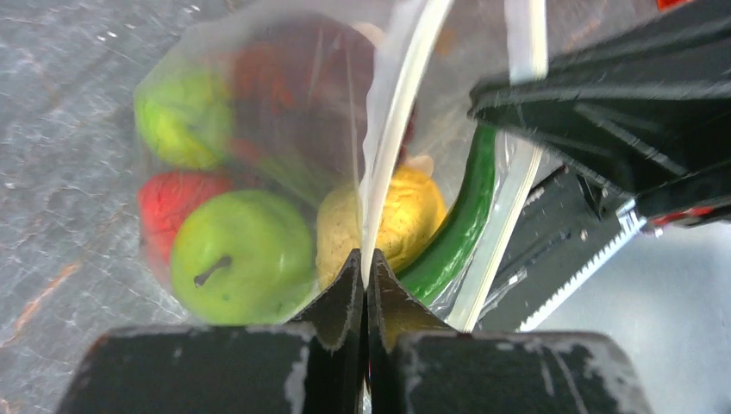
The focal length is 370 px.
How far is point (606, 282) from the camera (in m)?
0.459
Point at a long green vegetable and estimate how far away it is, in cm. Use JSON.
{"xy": [440, 263], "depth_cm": 17.3}
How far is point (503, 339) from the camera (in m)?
0.033
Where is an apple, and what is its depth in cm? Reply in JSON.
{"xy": [184, 121], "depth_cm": 29.6}
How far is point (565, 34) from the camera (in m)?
0.422
